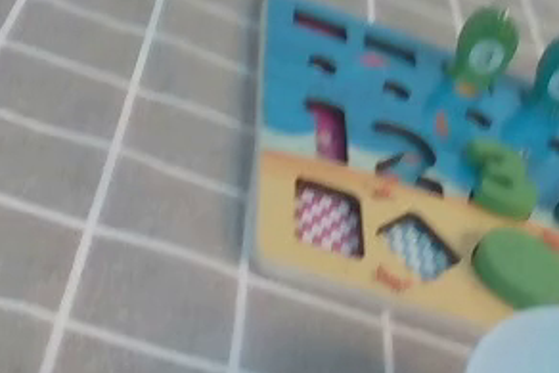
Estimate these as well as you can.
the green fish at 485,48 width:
2.4 cm
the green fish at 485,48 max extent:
4.1 cm
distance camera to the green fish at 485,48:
50.0 cm
